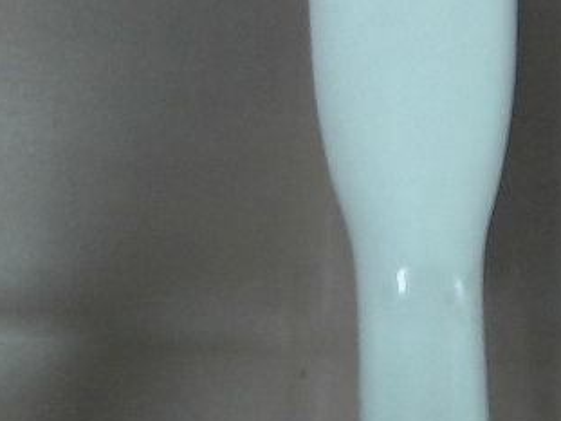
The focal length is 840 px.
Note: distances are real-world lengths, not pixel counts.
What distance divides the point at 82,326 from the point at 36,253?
2.5 cm

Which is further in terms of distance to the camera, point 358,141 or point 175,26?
point 175,26

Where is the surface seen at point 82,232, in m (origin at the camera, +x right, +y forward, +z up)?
(-0.059, 0.258, -0.007)

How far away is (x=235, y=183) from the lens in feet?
0.835

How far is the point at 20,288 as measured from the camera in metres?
0.260

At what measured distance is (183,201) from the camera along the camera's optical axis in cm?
25.6

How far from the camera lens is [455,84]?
163 mm

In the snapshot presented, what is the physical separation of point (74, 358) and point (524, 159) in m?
0.150

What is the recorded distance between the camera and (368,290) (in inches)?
6.35

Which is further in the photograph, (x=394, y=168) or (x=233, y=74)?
(x=233, y=74)

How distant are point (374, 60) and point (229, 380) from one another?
5.03 inches

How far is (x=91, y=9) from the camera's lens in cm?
25.4

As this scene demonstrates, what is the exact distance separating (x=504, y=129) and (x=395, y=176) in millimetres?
26

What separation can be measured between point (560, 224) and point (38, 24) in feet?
0.539

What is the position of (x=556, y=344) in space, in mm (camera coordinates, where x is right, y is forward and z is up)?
(86, 253, -42)

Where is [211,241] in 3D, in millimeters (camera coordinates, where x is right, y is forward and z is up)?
(-20, 256, -9)

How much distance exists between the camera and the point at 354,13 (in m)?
0.169

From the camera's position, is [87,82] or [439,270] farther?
[87,82]

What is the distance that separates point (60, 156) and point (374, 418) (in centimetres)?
14.3

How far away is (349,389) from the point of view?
25.7cm

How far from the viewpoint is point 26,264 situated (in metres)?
0.260
